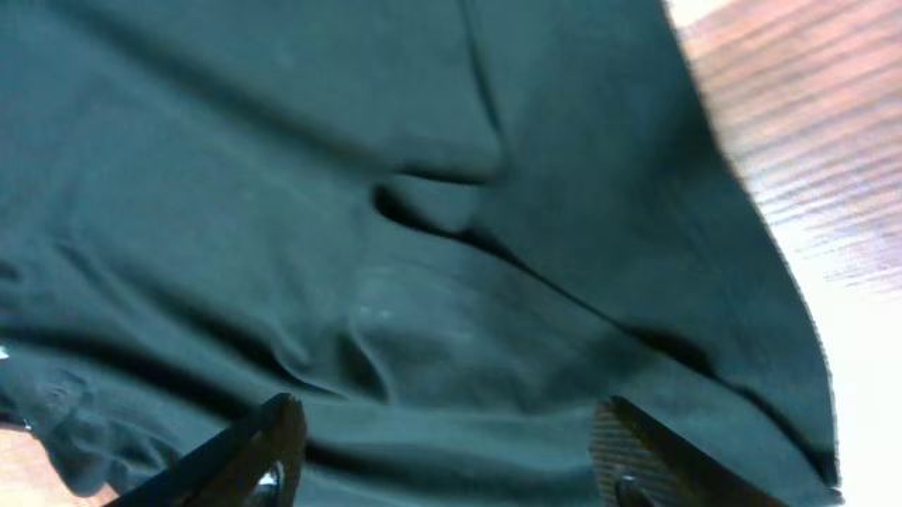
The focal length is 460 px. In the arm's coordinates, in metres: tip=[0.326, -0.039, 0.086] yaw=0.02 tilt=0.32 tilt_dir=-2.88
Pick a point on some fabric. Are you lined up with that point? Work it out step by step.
Fabric: pixel (384, 209)
Going straight down, the gripper lands at: (523, 235)
Offset right in the picture ≈ -0.056 m
Offset up in the picture ≈ 0.003 m
Picture right, in the arm's axes = (cos(yaw), sin(yaw)) = (cos(0.02), sin(0.02)) = (1.000, 0.020)
Picture up, in the arm's axes = (-sin(yaw), cos(yaw)) = (-0.020, 1.000)
Move = offset right × picture right + offset up × picture up = -0.056 × (1.000, 0.020) + 0.003 × (-0.020, 1.000) = (-0.056, 0.002) m
Target = tip + move = (0.326, -0.039) + (-0.056, 0.002) = (0.270, -0.037) m
Length of the move = √((-0.056)² + 0.002²) = 0.056 m
Lined up (within 0.02 m)? 0.056 ≥ 0.02, so no
